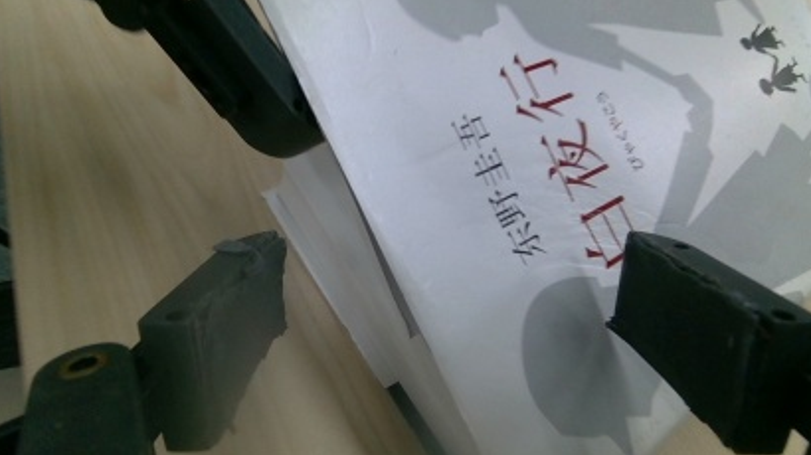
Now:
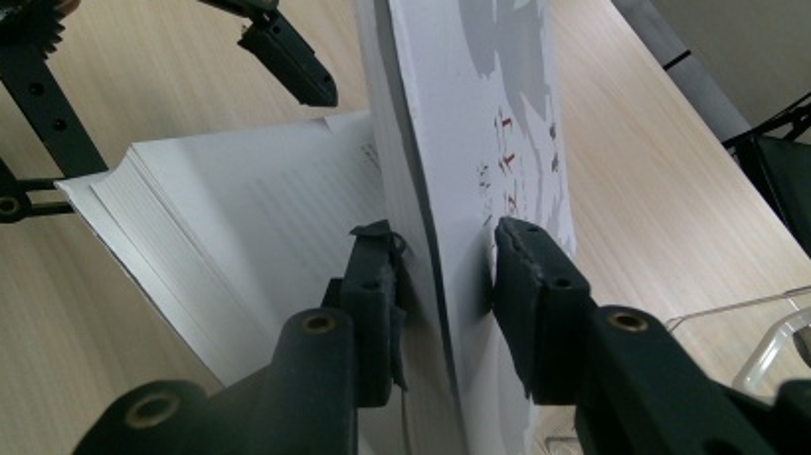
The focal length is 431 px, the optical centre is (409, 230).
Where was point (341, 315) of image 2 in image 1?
on the gripper
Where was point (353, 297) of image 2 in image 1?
on the gripper
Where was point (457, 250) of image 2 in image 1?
moved
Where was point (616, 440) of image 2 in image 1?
on the gripper
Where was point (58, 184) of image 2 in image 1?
moved
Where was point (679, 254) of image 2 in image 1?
out of view
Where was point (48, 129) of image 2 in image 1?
moved
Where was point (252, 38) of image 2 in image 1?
moved
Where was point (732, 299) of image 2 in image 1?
out of view
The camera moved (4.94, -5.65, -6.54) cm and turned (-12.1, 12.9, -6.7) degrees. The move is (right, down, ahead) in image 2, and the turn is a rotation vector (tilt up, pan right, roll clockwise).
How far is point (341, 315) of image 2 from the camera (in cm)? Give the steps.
Same point in image 1: it moves with the camera, so can't triangulate
Depth ≈ 7.1 cm
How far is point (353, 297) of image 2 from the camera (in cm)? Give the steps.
Same point in image 1: it moves with the camera, so can't triangulate
Depth ≈ 7.4 cm
